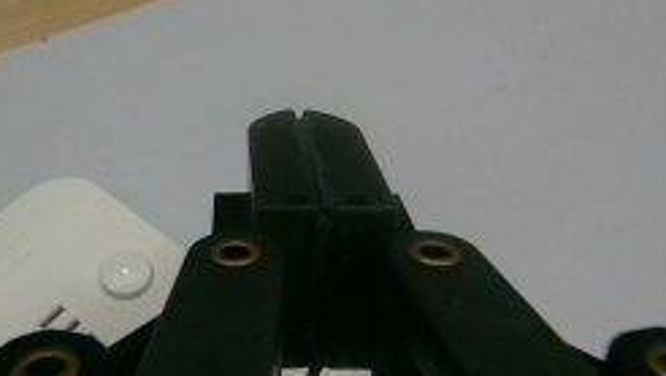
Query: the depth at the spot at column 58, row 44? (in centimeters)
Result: 26.2 centimeters
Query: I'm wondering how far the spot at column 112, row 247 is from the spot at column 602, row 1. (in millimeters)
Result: 285 millimeters
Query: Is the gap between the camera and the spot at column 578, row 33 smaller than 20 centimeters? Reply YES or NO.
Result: NO
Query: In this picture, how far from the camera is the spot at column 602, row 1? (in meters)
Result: 0.327 meters
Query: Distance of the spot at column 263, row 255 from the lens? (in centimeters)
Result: 7.7 centimeters
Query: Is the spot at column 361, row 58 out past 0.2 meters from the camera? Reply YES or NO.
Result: YES
